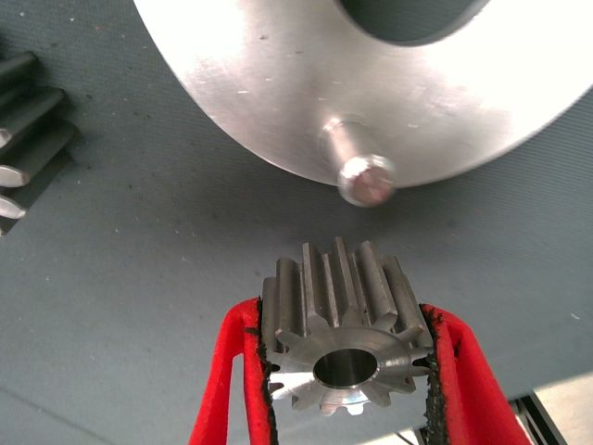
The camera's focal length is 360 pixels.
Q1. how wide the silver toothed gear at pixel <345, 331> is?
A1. 3.6 centimeters

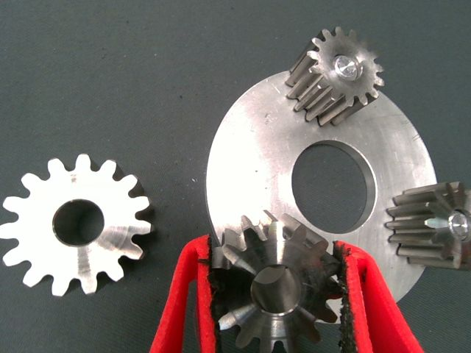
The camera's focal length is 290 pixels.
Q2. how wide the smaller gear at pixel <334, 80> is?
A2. 4.9 centimeters

